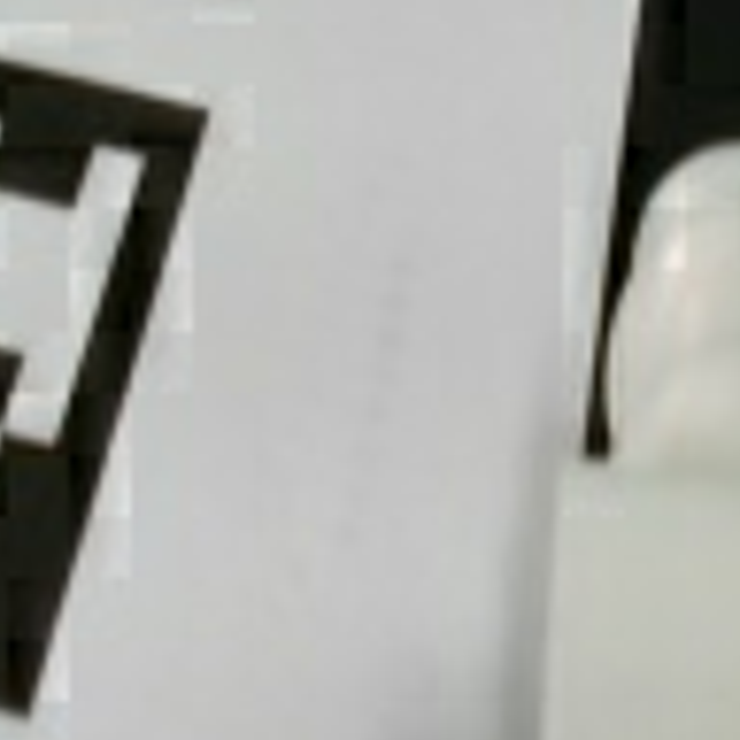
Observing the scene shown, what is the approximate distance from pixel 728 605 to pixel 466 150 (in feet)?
0.217

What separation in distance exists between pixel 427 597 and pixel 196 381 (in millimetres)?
30

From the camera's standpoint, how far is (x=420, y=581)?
12.3 centimetres

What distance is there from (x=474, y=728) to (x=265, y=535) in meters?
0.025

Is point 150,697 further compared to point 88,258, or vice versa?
point 88,258

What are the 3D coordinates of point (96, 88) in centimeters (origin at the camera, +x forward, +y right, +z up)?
(15.5, -3.2, 1.9)

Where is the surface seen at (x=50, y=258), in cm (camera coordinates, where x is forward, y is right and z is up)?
(14.6, -3.5, 0.7)

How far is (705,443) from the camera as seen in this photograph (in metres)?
0.094

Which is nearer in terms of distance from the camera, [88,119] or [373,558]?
[373,558]

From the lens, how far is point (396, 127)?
14.7cm

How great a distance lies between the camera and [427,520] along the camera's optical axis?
0.413ft

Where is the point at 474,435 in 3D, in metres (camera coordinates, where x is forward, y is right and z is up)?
(0.129, 0.011, -0.004)

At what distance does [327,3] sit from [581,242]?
0.128ft

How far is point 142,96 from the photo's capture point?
0.154 metres

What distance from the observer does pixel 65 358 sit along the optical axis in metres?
0.140

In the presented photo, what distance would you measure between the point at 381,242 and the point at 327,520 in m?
0.022

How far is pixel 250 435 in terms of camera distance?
13.3 cm

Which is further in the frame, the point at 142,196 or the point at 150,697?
the point at 142,196

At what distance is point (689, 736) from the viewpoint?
81 mm

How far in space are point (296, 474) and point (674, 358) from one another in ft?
0.148

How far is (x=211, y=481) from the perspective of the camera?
13.1 cm
